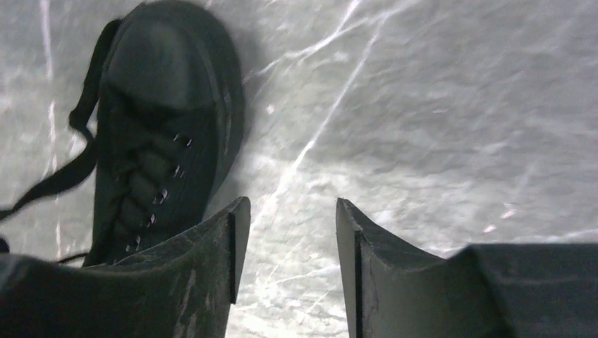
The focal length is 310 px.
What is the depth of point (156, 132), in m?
0.162
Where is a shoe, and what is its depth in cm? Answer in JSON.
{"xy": [163, 84], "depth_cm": 15.7}
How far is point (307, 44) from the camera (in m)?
0.182
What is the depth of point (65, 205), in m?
0.243
